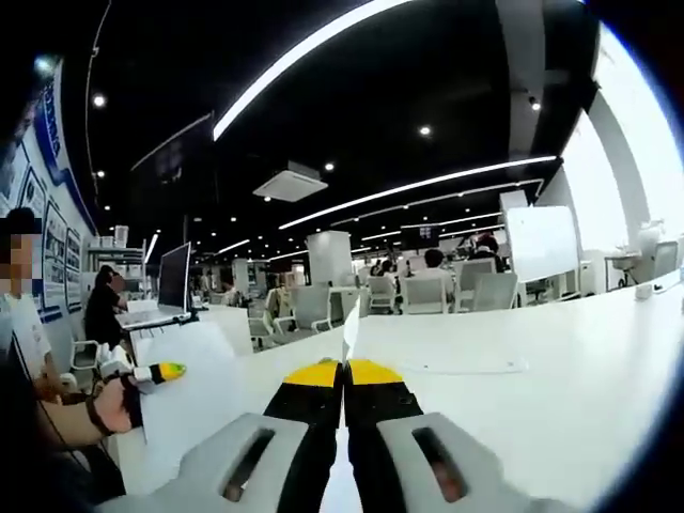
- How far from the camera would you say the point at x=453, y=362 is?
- It's about 1.5 ft away.
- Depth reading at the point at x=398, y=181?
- It's roughly 14.0 ft from the lens.
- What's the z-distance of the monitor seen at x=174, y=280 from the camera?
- I'd estimate 2.2 ft.
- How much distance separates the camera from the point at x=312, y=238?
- About 18.9 ft from the camera.
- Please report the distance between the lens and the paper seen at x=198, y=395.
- 0.9 ft.
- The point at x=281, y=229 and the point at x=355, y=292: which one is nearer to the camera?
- The point at x=355, y=292 is in front.
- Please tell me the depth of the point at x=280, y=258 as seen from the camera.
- It's roughly 18.3 ft from the lens.
